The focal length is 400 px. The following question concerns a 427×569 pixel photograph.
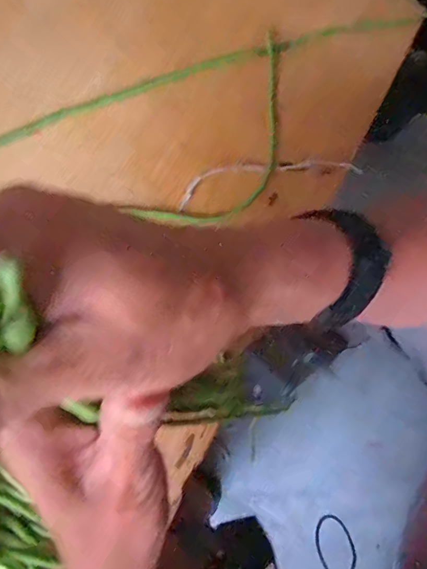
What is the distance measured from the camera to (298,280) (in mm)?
196

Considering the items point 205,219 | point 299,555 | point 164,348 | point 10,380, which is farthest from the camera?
point 299,555

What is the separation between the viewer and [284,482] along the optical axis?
83.2cm

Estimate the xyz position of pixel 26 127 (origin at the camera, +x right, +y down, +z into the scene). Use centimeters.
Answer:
(-18.0, -15.1, 38.4)

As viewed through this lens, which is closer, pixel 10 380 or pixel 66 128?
pixel 10 380

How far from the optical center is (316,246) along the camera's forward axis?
194mm

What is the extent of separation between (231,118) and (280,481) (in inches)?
28.41

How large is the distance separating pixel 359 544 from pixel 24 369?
0.894 meters

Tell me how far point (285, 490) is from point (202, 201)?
685mm

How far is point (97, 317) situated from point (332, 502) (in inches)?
34.09

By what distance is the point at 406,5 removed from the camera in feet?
1.410

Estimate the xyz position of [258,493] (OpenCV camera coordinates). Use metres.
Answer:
(0.088, 0.413, 0.811)

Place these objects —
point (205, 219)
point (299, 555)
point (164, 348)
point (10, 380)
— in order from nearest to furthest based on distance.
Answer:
point (10, 380) < point (164, 348) < point (205, 219) < point (299, 555)

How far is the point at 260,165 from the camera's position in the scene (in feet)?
1.261

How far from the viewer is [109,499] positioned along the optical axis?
0.588 feet

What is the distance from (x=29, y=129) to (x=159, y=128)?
0.410ft

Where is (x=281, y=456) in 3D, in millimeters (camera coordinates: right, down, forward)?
(140, 359, 853)

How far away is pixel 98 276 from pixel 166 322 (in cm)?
2.7

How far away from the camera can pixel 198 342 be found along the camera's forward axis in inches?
5.61

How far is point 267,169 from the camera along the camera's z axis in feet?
1.251

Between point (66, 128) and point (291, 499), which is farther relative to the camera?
point (291, 499)

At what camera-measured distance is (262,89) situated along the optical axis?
15.75 inches

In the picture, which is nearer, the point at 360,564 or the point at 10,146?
the point at 10,146
